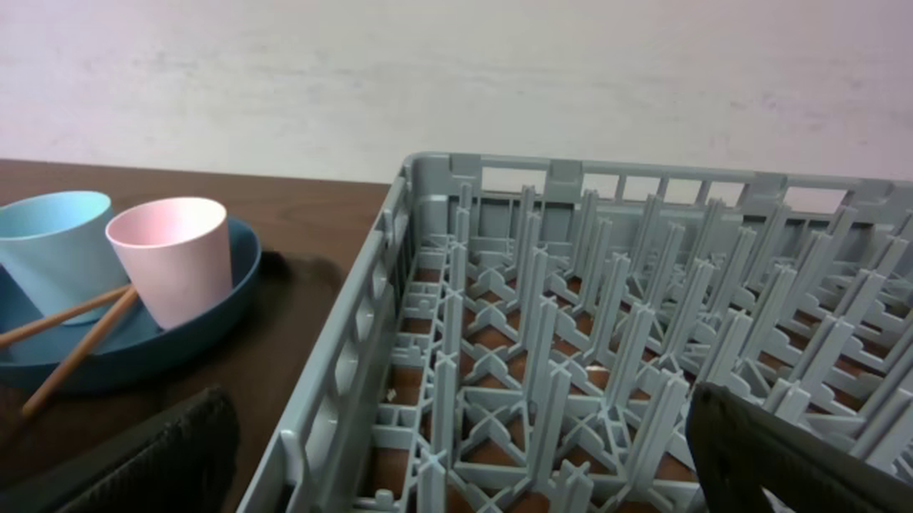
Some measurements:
Which direction, right or left, would the light-blue cup near (59,258) travel in this view if relocated farther from the gripper on the same side?
Answer: left
A card covers exactly one half of the image, left or right. Which half must it be if the light-blue cup near (59,258) is hidden?
Answer: left
